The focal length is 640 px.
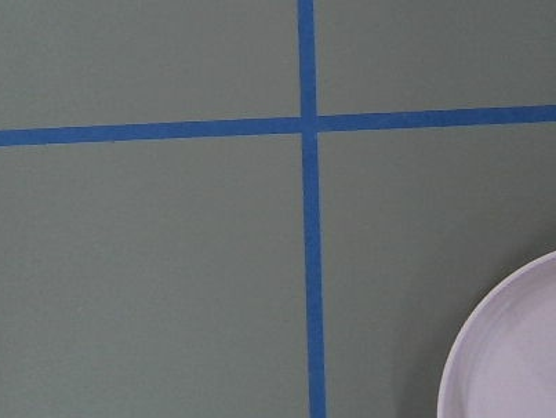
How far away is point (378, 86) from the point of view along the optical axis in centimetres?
38.7

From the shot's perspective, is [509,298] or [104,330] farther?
[104,330]

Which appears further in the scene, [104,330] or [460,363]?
[104,330]

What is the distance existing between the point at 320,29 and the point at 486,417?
25.2 centimetres

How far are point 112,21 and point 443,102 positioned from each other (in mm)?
212

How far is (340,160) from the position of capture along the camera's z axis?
391 mm

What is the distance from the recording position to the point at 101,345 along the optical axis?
16.01 inches

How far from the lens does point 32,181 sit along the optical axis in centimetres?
40.5

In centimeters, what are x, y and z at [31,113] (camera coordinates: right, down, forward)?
(-15.5, -6.0, 40.3)

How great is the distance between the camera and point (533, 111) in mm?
379

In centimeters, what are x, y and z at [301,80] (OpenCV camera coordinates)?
(1.4, -7.9, 39.1)

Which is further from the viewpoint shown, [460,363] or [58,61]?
[58,61]

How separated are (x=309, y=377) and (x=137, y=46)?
0.231 m

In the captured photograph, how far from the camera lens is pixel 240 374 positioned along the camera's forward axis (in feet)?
1.316

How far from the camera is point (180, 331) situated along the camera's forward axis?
1.321 feet

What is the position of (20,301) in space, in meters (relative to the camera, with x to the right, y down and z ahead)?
(-0.162, 0.058, 0.409)

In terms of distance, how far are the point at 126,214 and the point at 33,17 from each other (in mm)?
138

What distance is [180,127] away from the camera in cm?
39.8

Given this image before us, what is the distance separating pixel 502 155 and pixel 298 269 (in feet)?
0.465

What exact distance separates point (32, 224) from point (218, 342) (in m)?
0.138

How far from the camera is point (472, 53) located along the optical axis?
0.381 meters
